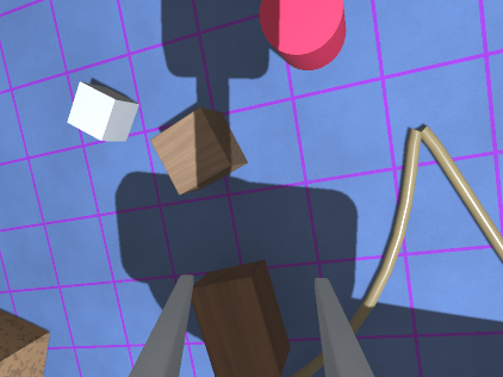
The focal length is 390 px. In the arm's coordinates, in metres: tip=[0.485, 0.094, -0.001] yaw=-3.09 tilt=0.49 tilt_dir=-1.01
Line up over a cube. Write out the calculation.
Cube: pixel (103, 112)
Spot straight below the gripper: (288, 235)
Offset right in the picture ≈ -0.093 m
Offset up in the picture ≈ 0.062 m
Picture right, in the arm's axes = (cos(yaw), sin(yaw)) = (cos(-3.09), sin(-3.09)) = (-0.999, -0.052)
Picture up, in the arm's axes = (-sin(yaw), cos(yaw)) = (0.052, -0.999)
Move = offset right × picture right + offset up × picture up = -0.093 × (-0.999, -0.052) + 0.062 × (0.052, -0.999) = (0.096, -0.057) m
Target = tip + move = (0.485, 0.094) + (0.096, -0.057) = (0.581, 0.037) m
Distance to move = √(0.096² + (-0.057)²) = 0.112 m
Lined up before moving (within 0.02 m)? 0.112 ≥ 0.02, so no
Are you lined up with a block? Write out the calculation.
Block: pixel (241, 323)
Spot straight below the gripper: (288, 235)
Offset right in the picture ≈ -0.016 m
Offset up in the picture ≈ -0.037 m
Picture right, in the arm's axes = (cos(yaw), sin(yaw)) = (cos(-3.09), sin(-3.09)) = (-0.999, -0.052)
Picture up, in the arm's axes = (-sin(yaw), cos(yaw)) = (0.052, -0.999)
Move = offset right × picture right + offset up × picture up = -0.016 × (-0.999, -0.052) + (-0.037) × (0.052, -0.999) = (0.014, 0.038) m
Target = tip + move = (0.485, 0.094) + (0.014, 0.038) = (0.499, 0.132) m
Distance to move = √(0.014² + 0.038²) = 0.040 m
Lined up (within 0.02 m)? 0.040 ≥ 0.02, so no
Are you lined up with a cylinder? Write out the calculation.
Cylinder: pixel (304, 30)
Spot straight below the gripper: (288, 235)
Offset right in the picture ≈ 0.010 m
Offset up in the picture ≈ 0.091 m
Picture right, in the arm's axes = (cos(yaw), sin(yaw)) = (cos(-3.09), sin(-3.09)) = (-0.999, -0.052)
Picture up, in the arm's axes = (-sin(yaw), cos(yaw)) = (0.052, -0.999)
Move = offset right × picture right + offset up × picture up = 0.010 × (-0.999, -0.052) + 0.091 × (0.052, -0.999) = (-0.005, -0.091) m
Target = tip + move = (0.485, 0.094) + (-0.005, -0.091) = (0.480, 0.003) m
Distance to move = √((-0.005)² + (-0.091)²) = 0.091 m
Lined up (within 0.02 m)? 0.091 ≥ 0.02, so no
